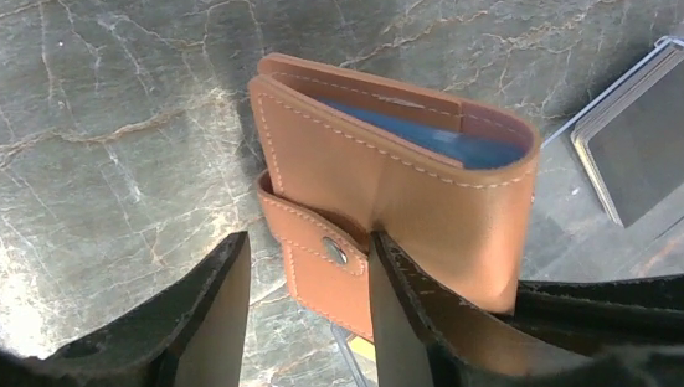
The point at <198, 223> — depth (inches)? Around 7 inches
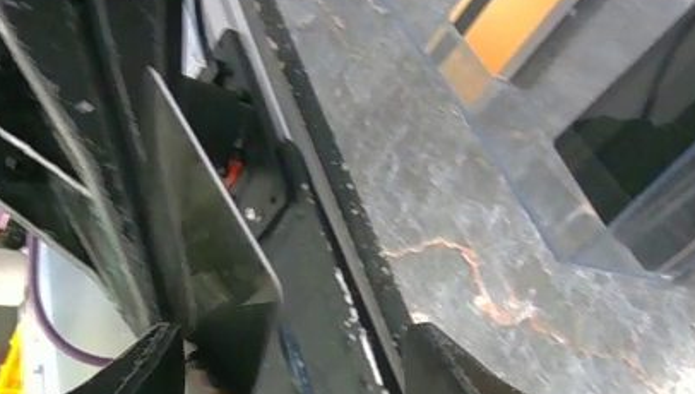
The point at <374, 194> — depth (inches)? Around 17 inches
